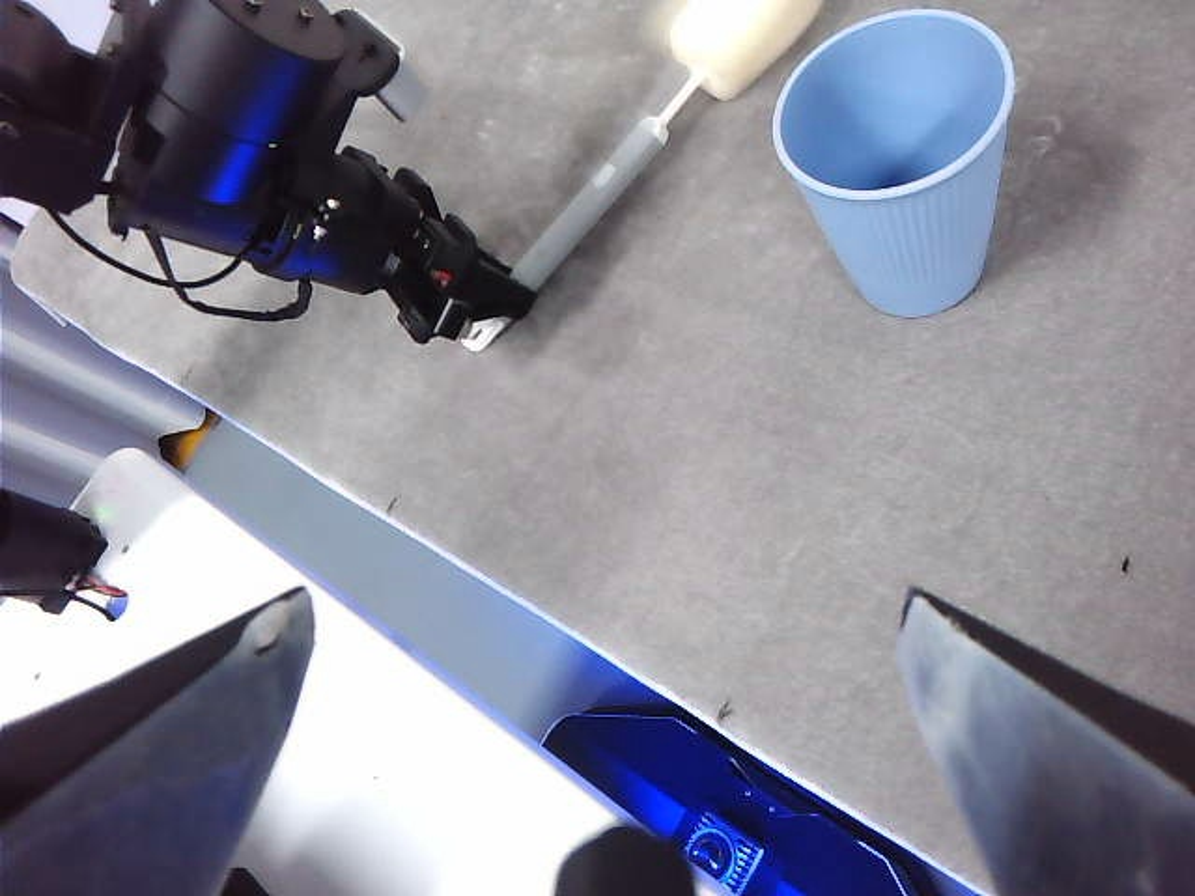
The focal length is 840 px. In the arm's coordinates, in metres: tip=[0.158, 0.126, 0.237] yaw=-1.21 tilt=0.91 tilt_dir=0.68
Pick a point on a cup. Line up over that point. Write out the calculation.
Cup: at (889, 126)
Going straight down, the gripper lands at: (831, 773)
Error right in the image ≈ 0.063 m
Error up in the image ≈ 0.248 m
Image right, in the arm's axes = (cos(yaw), sin(yaw)) = (cos(-1.21), sin(-1.21)) = (0.353, -0.936)
Image up, in the arm's axes = (-sin(yaw), cos(yaw)) = (0.936, 0.353)
Move = error right × image right + error up × image up = 0.063 × (0.353, -0.936) + 0.248 × (0.936, 0.353) = (0.254, 0.029) m
Target = tip + move = (0.158, 0.126) + (0.254, 0.029) = (0.412, 0.155) m
Length of the move = √(0.254² + 0.029²) = 0.256 m
Lined up before moving (within 0.02 m)? 0.256 ≥ 0.02, so no
